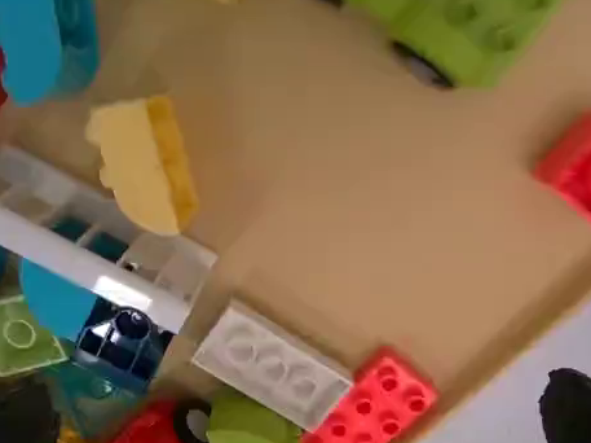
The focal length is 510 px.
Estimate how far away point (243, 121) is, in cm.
19.6
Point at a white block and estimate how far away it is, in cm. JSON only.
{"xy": [273, 363], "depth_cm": 21.0}
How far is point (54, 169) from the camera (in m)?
0.203
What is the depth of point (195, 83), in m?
0.192
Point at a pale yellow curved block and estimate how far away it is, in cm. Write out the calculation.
Location: (146, 162)
Endpoints: (124, 101), (163, 234)
Apparent size = √((163 - 124)² + (234 - 101)²) = 139 px
True size ≈ 4.7 cm
Depth = focal length · true size / apparent size = 510 · 4.7 / 139 = 17.2 cm
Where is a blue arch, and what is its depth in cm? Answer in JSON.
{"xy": [39, 3], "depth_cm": 15.6}
